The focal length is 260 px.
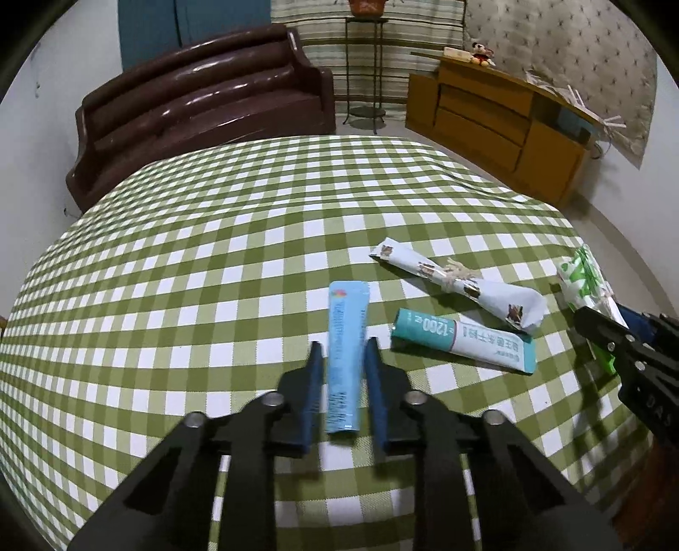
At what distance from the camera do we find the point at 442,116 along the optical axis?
4.577 feet

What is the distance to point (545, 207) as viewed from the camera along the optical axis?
0.684 feet

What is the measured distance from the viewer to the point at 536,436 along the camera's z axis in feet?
0.30

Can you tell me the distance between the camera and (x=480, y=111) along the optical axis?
1.12 metres

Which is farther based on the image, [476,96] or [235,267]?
[476,96]

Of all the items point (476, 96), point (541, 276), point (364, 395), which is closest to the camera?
point (364, 395)

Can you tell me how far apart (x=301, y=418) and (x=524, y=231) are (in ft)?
0.69

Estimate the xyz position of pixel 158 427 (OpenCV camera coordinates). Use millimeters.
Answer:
(-100, 78, 98)

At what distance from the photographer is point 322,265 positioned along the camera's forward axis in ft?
0.53

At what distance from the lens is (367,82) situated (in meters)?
1.55

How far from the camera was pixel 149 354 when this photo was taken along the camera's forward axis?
0.12m

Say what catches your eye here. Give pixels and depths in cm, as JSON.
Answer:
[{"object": "wooden sideboard", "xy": [500, 123], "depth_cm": 105.8}, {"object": "teal-and-white tube", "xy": [461, 340], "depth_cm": 11.7}, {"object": "light blue tube", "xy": [346, 322], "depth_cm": 13.0}, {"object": "metal plant stand", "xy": [367, 112], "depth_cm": 169.4}, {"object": "dark brown sofa", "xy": [203, 106], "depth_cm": 128.4}, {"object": "green checked tablecloth", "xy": [211, 254], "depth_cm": 17.3}]

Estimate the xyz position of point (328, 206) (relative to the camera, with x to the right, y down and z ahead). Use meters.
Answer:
(-0.012, -0.060, 0.195)

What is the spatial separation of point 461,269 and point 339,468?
121 mm

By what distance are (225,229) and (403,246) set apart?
13.6cm

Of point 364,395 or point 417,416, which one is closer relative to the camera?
point 417,416

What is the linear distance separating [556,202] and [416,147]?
1.27 metres

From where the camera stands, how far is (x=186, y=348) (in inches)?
5.06
